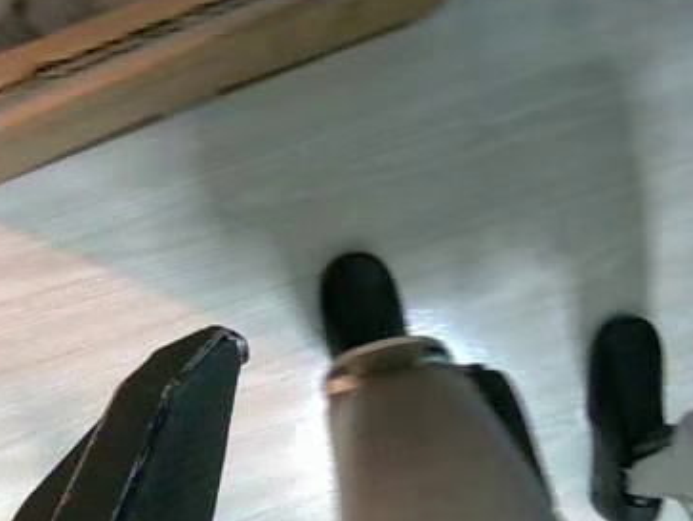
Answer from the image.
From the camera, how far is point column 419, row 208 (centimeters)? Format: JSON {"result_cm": 64.1}
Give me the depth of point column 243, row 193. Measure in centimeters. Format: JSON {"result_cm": 63.7}
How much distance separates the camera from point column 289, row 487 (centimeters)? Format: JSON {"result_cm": 64.8}
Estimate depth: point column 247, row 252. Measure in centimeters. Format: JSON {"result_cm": 63.6}
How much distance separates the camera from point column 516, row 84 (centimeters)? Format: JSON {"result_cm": 64.2}
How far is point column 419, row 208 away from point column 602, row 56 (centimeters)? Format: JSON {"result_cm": 20.6}
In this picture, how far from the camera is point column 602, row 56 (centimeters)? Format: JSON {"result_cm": 64.9}
